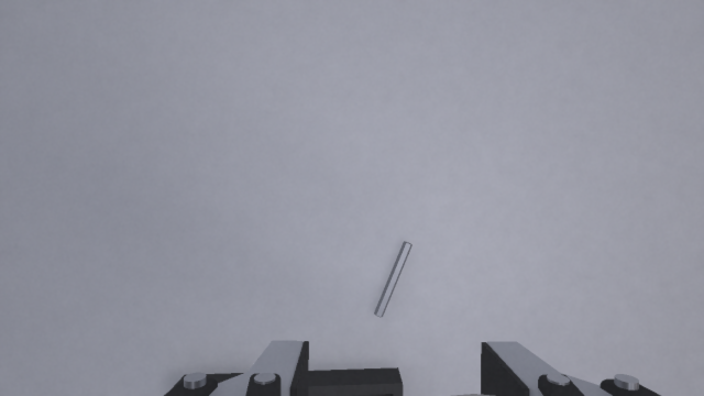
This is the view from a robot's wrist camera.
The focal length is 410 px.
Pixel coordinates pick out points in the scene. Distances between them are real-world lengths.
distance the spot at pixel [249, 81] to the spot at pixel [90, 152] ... 0.096 m
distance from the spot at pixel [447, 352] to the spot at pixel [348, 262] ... 0.075 m
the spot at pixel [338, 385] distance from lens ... 0.211 m
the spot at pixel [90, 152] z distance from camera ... 0.229 m
